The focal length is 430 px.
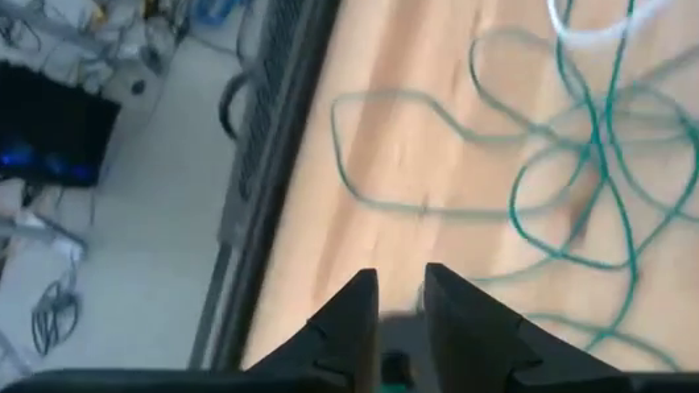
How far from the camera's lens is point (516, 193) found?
0.851 ft

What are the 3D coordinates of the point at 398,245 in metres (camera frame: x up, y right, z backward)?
(-0.035, 0.035, -0.297)

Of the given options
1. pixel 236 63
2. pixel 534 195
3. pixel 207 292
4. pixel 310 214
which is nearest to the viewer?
pixel 534 195

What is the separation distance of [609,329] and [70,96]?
2.36 meters

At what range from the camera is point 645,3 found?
0.789 ft

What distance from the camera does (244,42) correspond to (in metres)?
1.70

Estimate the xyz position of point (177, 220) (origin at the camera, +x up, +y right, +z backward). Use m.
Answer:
(-0.099, -0.689, -1.727)

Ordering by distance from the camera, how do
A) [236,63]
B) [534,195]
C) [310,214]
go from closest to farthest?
[534,195] < [310,214] < [236,63]

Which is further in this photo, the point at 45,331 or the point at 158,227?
the point at 45,331

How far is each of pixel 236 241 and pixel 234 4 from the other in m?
1.67

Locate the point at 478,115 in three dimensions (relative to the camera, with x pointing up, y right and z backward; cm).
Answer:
(5.4, 8.6, -28.4)

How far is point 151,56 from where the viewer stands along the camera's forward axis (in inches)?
81.63

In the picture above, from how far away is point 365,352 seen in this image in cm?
7.4

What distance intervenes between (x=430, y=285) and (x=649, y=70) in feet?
0.72

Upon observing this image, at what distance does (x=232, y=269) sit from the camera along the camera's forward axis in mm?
359

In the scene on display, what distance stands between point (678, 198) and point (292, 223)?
0.858 ft

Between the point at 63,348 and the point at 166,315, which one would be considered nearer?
the point at 166,315

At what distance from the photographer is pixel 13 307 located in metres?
2.42

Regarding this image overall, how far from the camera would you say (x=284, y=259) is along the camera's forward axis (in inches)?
13.93

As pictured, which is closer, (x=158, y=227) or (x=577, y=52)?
(x=577, y=52)

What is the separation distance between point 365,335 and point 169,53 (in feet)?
7.19

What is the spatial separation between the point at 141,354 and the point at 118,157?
947 millimetres

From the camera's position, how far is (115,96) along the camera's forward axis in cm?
220.3
